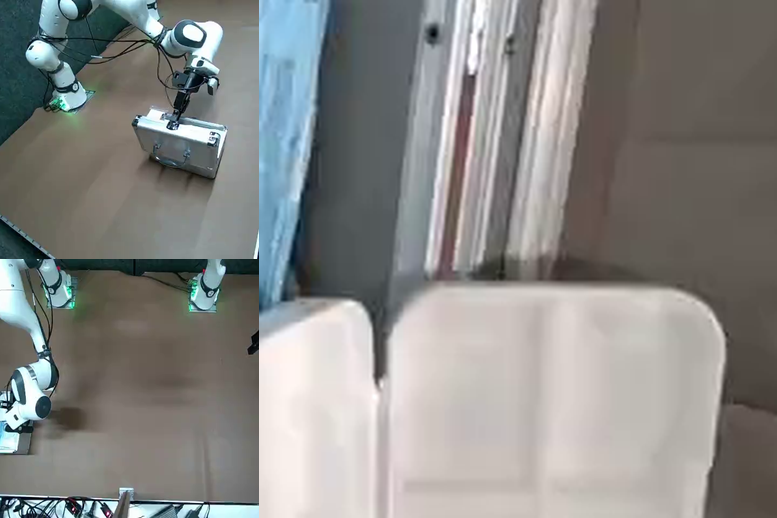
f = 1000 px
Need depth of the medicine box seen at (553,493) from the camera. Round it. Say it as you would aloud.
twenty-one centimetres
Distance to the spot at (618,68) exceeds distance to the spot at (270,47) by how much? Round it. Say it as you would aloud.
six centimetres
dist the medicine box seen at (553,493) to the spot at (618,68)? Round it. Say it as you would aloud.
eleven centimetres
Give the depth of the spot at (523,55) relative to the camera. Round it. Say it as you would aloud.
twenty-four centimetres
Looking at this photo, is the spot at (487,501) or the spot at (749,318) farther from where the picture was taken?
the spot at (749,318)
